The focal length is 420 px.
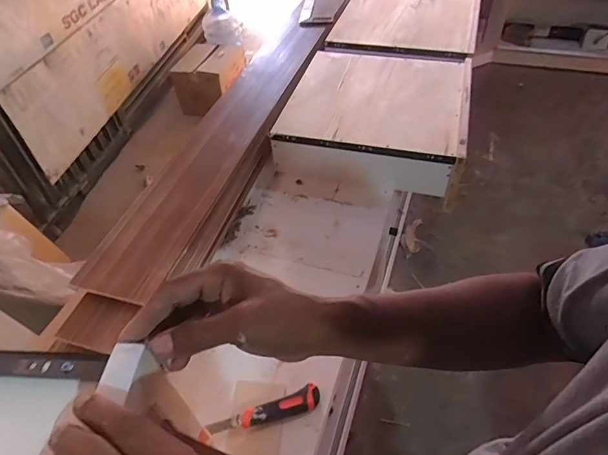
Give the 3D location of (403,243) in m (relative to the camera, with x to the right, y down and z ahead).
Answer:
(0.478, 0.079, 2.007)

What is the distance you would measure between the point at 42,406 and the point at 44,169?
2.205m

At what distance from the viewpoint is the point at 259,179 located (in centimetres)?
111.3

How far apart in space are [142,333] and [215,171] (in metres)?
0.764

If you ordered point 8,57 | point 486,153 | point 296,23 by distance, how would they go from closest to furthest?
point 296,23 < point 8,57 < point 486,153

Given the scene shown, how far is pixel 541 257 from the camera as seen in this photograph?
2.026m

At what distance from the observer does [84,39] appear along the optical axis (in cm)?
240.0

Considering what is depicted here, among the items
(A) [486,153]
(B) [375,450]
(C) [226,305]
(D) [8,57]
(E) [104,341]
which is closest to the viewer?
(C) [226,305]

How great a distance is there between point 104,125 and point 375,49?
6.150 ft

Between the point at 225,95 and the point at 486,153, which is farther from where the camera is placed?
the point at 486,153

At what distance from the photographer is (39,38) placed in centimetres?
206.2

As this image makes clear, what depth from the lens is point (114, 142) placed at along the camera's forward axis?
2.662m

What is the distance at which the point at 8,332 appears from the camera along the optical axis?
133.6 cm

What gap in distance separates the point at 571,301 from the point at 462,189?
2.095 metres

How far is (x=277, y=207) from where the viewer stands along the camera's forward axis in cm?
106.5

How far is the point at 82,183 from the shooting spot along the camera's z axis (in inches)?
97.13

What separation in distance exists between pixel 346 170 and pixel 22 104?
1.740 m

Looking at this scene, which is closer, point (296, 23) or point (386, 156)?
point (386, 156)

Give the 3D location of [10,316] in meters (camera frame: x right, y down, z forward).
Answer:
(-1.019, 0.308, 1.452)

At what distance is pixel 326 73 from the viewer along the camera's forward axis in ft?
4.125

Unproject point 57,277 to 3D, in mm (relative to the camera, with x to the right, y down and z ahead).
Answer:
(-972, 197, 1648)

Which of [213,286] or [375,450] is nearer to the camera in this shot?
[213,286]

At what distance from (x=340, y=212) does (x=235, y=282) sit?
2.376 ft
